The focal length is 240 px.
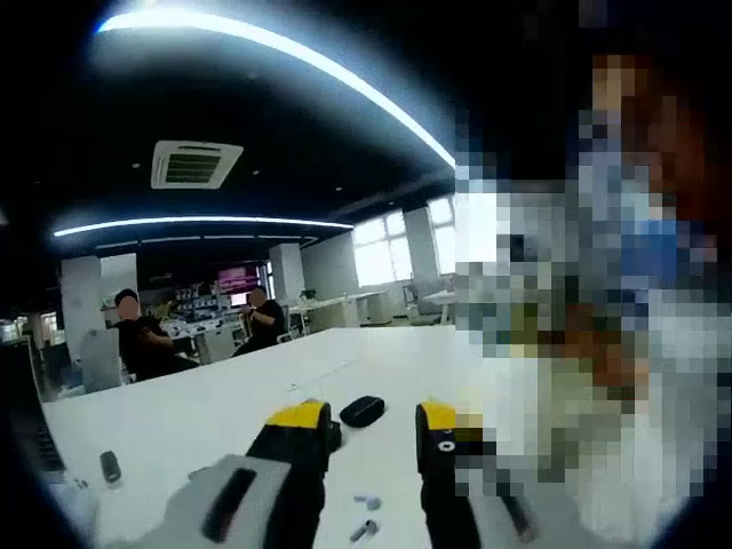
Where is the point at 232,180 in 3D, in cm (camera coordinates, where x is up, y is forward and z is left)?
(147.0, 258.5, 185.2)

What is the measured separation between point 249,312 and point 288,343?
1750mm

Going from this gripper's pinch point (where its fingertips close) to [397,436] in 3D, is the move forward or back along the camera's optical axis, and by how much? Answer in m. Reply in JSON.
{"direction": "forward", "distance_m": 0.213}

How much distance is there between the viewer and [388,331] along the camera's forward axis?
1.162 m

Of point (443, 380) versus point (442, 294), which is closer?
point (443, 380)

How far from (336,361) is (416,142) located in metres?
3.070

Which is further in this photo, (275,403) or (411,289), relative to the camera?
(411,289)

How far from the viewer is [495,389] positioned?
0.405 meters

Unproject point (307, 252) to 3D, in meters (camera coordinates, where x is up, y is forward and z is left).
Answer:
(1.186, 7.274, 2.008)

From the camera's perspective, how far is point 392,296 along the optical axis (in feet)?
19.055

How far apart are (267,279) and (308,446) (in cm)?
742.9

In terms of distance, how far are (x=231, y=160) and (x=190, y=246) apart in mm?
3932

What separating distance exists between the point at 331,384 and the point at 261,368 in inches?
14.15

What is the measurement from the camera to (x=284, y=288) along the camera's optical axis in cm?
652.3

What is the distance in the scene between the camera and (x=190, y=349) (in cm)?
287.4

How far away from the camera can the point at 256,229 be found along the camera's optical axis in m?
5.081

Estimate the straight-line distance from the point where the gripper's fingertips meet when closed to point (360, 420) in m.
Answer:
0.317

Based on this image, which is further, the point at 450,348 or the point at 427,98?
the point at 427,98

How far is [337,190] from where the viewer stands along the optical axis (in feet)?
12.868

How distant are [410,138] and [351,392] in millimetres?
3135

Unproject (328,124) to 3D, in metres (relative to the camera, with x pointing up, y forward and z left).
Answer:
(1.771, 2.097, 0.455)

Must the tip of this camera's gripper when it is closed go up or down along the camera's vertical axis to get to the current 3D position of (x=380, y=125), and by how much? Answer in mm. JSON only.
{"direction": "up", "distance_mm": 1949}

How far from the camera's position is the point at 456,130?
2544 mm

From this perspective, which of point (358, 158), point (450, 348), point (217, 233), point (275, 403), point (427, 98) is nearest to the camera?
point (275, 403)

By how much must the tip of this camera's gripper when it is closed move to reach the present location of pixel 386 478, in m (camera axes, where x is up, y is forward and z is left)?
(-0.193, 0.118, -0.021)

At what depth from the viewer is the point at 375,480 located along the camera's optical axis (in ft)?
0.788

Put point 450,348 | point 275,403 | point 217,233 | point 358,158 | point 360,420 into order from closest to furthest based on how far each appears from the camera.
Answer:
point 360,420, point 275,403, point 450,348, point 358,158, point 217,233
